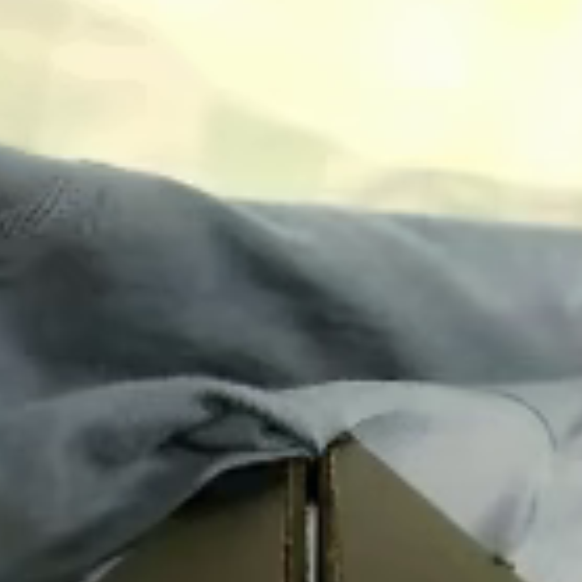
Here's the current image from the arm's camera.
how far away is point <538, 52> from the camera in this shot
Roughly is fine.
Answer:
0.29 meters
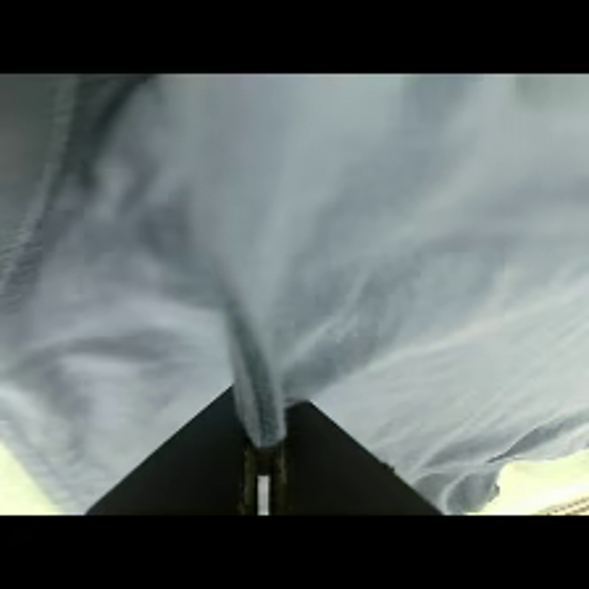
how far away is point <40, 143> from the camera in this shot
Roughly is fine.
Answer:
0.14 meters
